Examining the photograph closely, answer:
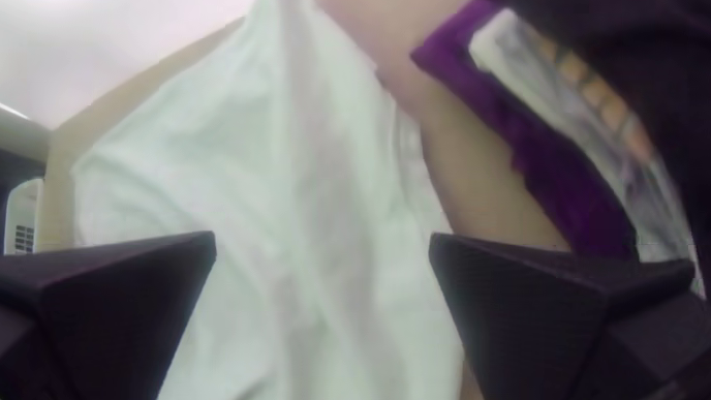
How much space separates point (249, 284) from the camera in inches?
12.68

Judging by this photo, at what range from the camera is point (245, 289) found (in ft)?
1.059

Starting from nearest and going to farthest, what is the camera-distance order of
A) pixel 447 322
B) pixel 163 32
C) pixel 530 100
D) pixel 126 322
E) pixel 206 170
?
pixel 126 322 < pixel 530 100 < pixel 447 322 < pixel 206 170 < pixel 163 32

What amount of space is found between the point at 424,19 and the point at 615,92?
0.691 ft

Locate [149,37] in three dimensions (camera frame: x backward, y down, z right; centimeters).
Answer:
(-54.5, -30.3, -39.5)

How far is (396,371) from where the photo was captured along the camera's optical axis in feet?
0.855

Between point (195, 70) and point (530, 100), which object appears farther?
point (195, 70)

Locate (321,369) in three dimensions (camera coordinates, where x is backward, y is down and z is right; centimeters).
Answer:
(-28.4, 14.9, -2.6)

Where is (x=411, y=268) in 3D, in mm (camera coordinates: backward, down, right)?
(-271, 53, 44)

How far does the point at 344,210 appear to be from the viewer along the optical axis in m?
0.300

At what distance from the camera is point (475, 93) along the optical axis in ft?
0.770

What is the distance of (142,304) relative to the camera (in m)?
0.065

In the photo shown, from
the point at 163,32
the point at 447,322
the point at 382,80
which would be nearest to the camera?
the point at 447,322

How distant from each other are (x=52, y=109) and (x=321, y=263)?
1029 millimetres

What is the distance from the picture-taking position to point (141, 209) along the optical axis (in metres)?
0.403

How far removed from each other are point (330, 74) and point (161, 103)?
0.890ft

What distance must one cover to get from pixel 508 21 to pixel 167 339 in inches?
9.19

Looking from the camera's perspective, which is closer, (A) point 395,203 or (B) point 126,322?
(B) point 126,322

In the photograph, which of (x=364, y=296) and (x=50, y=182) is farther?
(x=50, y=182)

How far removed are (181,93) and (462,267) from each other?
0.438 m

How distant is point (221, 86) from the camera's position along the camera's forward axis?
37.8 centimetres

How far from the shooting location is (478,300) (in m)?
0.085

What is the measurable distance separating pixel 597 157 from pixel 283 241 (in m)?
0.259
